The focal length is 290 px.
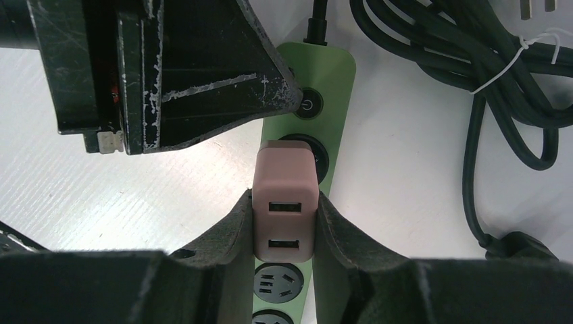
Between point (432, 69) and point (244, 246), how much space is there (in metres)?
0.15

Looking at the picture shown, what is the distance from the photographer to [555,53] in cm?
15.2

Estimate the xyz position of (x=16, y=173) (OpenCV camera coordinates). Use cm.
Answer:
(-19.0, 0.8, 20.1)

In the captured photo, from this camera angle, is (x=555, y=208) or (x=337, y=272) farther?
(x=555, y=208)

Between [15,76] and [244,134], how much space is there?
0.14 metres

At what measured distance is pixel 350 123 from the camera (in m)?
0.19

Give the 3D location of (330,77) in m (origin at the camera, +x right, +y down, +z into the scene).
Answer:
(0.022, -0.045, 0.155)

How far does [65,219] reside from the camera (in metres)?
0.21

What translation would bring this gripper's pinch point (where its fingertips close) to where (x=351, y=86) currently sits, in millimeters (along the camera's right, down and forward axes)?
(35, -58, 8)

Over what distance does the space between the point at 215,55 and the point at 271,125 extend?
0.06 meters

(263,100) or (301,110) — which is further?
(301,110)

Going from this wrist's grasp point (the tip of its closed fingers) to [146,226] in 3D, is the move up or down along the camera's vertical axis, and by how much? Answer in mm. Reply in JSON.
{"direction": "down", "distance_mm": 32}

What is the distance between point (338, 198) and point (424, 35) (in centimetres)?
11.7

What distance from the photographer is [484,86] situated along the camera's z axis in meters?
0.16

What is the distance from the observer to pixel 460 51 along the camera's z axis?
15.8 centimetres

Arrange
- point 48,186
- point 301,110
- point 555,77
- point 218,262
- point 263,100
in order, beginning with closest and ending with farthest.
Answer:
1. point 218,262
2. point 263,100
3. point 301,110
4. point 555,77
5. point 48,186

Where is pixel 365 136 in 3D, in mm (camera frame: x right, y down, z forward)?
(51, -18, 196)

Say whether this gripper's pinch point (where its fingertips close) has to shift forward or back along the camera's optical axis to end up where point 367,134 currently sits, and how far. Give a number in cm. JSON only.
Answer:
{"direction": "forward", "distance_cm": 4.6}

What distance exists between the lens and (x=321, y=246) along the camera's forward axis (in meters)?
0.09

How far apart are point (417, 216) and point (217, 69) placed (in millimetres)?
183

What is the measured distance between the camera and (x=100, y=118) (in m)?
0.09

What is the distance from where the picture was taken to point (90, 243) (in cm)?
22.3

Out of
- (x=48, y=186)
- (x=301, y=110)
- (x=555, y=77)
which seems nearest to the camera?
(x=301, y=110)

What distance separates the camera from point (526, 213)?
8.71 inches

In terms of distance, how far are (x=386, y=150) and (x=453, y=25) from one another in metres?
0.08

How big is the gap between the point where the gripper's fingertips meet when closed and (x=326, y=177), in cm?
3.6

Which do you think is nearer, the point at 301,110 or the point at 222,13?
the point at 222,13
